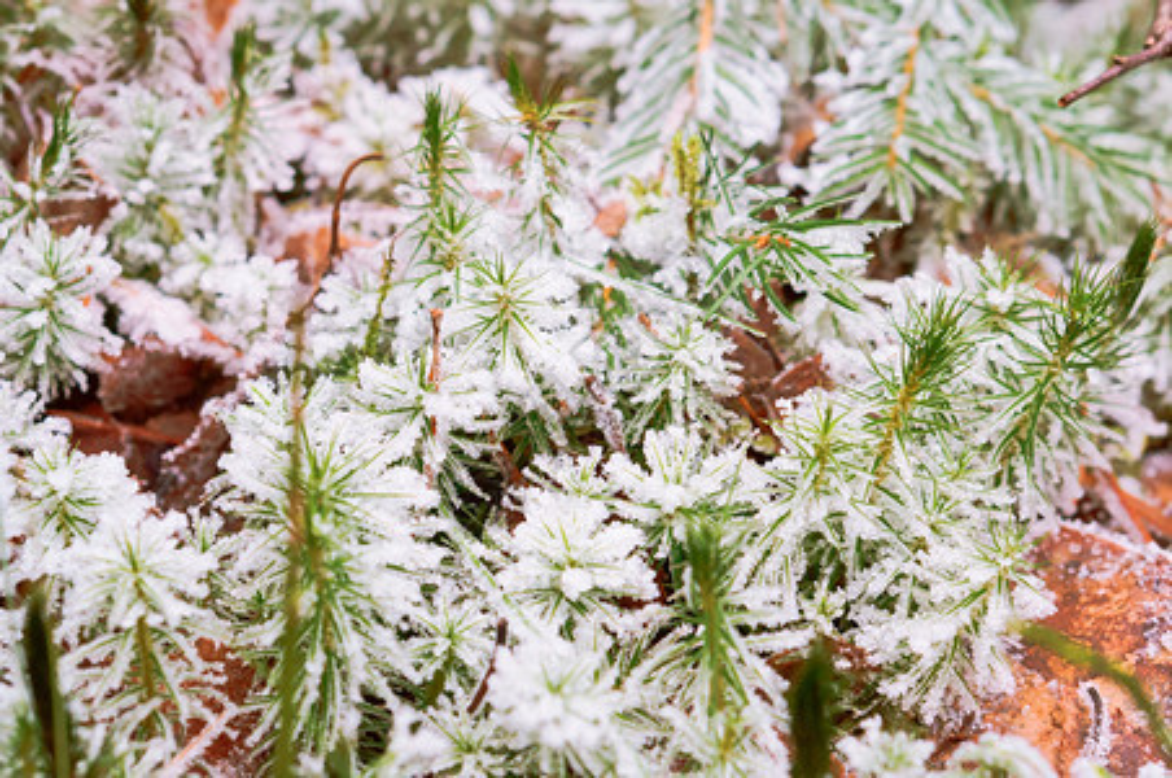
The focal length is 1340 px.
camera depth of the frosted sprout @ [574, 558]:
17cm
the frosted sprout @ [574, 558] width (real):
2cm
